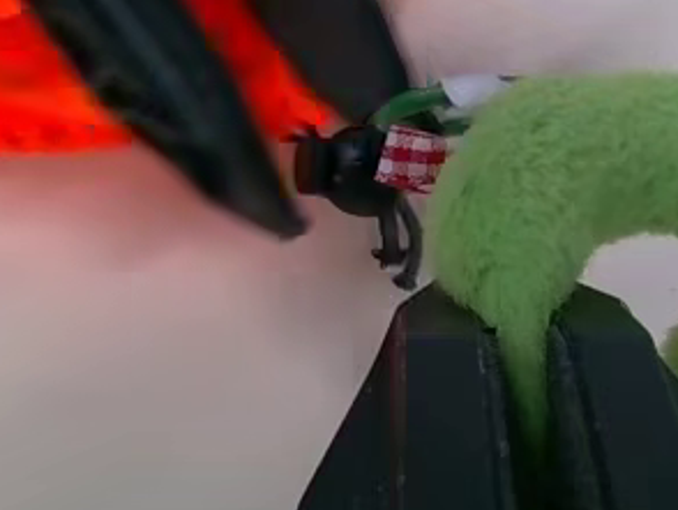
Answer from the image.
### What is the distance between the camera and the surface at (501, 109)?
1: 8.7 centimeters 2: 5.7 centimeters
1

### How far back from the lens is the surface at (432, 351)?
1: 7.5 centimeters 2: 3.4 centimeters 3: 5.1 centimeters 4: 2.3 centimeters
1

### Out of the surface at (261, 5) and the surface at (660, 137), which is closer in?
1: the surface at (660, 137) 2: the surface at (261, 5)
1

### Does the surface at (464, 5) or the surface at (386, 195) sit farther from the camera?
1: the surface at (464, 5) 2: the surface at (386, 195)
1

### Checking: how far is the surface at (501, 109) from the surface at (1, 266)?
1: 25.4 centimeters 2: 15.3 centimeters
2

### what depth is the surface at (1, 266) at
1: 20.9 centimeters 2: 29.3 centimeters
1

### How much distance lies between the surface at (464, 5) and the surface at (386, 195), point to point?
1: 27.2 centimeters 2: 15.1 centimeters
2

